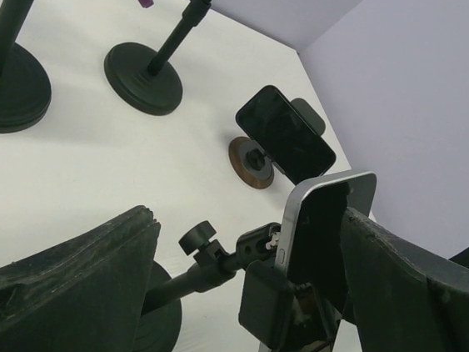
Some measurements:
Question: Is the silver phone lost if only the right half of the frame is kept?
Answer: no

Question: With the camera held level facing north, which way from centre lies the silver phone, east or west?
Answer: east

